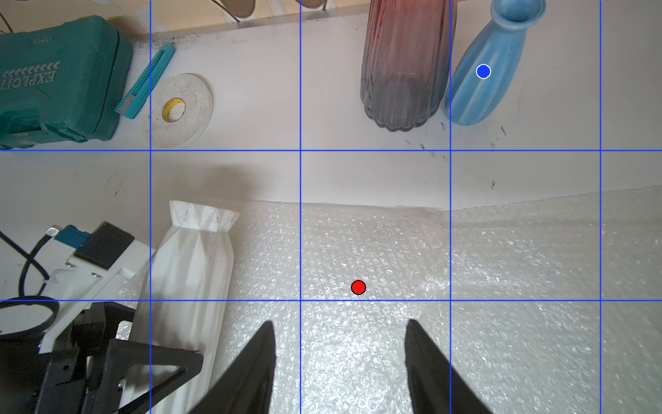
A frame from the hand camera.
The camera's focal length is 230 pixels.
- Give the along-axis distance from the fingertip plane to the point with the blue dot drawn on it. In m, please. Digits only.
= 0.186
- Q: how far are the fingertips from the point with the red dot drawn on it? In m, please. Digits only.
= 0.185
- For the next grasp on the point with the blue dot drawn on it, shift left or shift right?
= right
